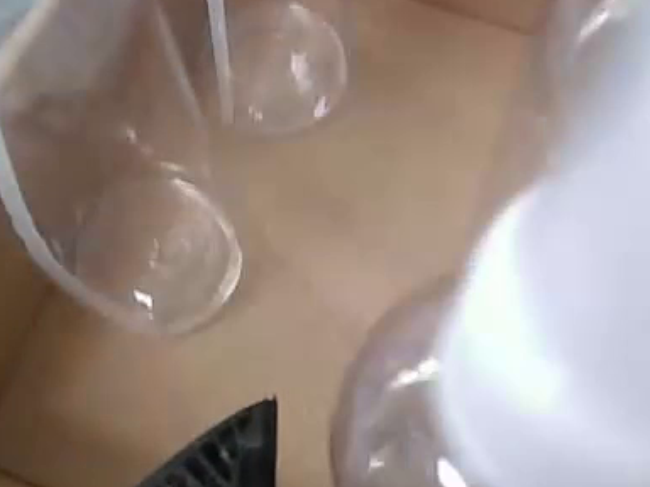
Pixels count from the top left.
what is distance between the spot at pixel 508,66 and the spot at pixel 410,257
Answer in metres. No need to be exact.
About 0.07 metres
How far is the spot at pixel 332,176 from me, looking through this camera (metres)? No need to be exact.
About 0.22 metres
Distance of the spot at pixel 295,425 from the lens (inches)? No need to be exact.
About 7 inches
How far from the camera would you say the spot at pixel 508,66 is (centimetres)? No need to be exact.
About 23 centimetres
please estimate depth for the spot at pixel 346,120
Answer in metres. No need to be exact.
About 0.22 metres
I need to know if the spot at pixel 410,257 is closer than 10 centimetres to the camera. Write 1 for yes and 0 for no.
0
